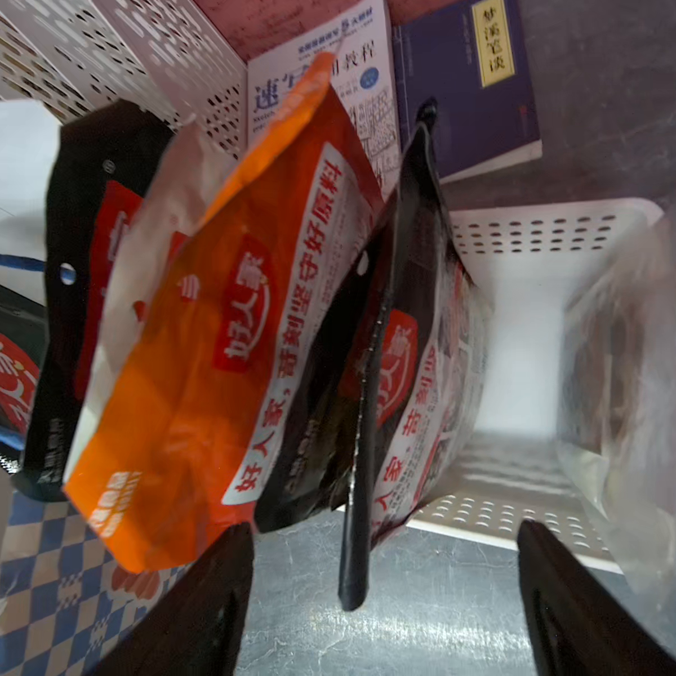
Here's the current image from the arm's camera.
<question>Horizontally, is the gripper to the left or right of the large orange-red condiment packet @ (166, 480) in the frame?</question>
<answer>right</answer>
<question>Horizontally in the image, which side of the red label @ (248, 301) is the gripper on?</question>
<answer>right</answer>
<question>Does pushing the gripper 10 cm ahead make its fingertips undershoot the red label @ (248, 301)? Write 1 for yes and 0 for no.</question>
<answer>0</answer>
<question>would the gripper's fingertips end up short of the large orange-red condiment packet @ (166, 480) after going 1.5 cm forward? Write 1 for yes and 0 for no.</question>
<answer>1</answer>
